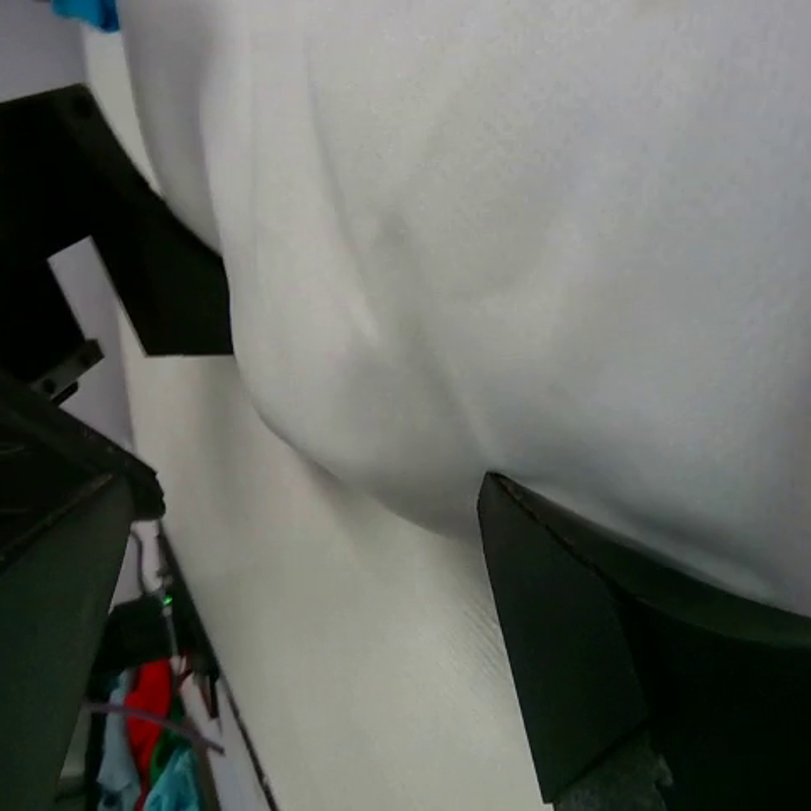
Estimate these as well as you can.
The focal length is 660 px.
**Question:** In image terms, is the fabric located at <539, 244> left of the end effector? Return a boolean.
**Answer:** false

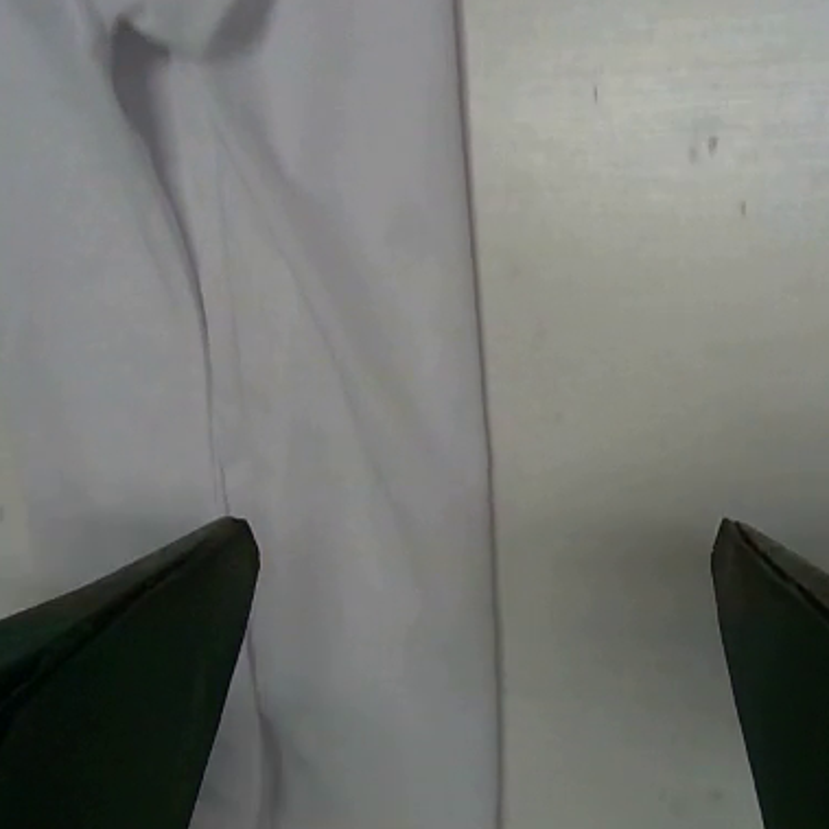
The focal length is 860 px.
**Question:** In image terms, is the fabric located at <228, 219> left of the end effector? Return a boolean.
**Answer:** true

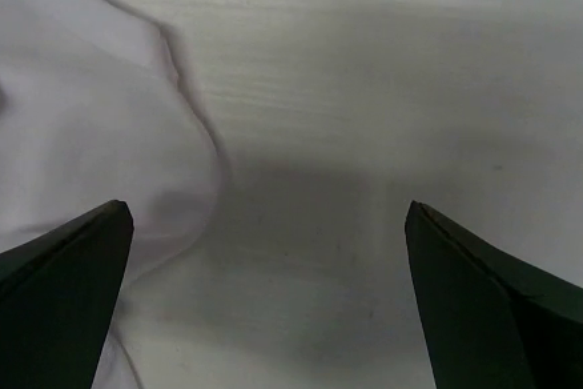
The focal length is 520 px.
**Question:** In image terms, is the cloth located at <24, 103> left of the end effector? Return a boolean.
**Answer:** true

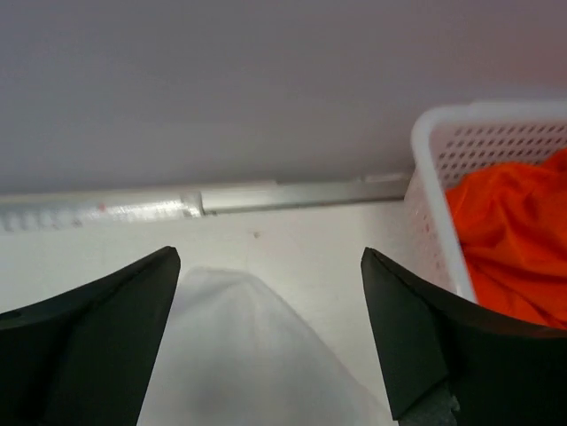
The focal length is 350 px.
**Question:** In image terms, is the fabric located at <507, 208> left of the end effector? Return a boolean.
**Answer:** false

